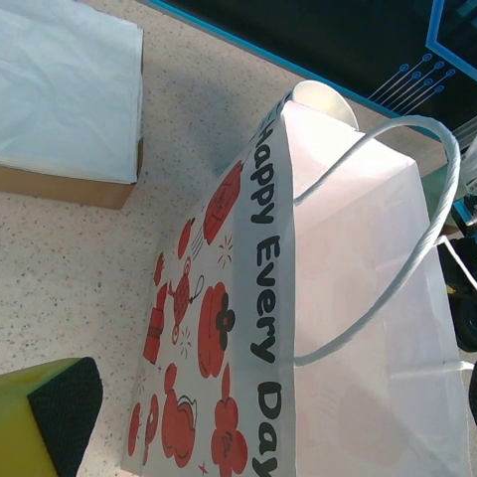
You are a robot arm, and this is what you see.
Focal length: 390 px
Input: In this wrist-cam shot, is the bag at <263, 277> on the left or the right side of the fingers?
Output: left
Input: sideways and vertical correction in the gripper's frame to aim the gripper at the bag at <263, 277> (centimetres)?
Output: 1.0 centimetres to the left / 2.2 centimetres down
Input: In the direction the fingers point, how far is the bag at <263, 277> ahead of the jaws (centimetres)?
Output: 7.9 centimetres
